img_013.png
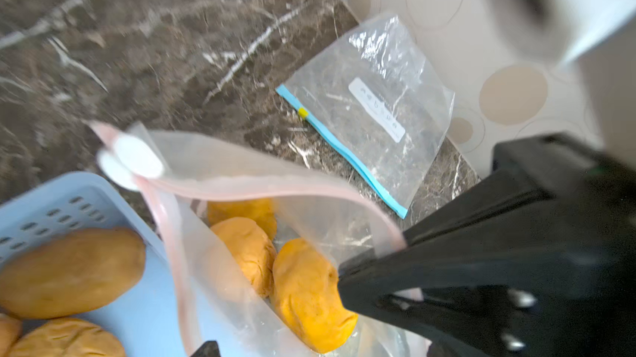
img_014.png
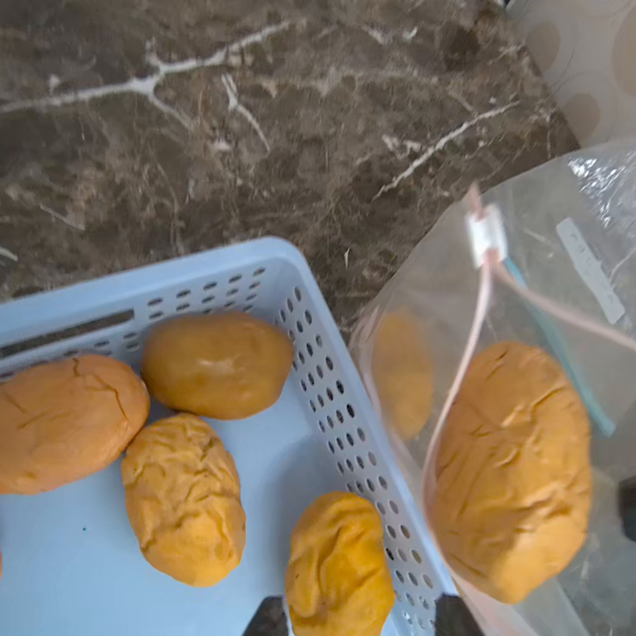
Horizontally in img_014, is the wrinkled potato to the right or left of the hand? Right
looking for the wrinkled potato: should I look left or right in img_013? Left
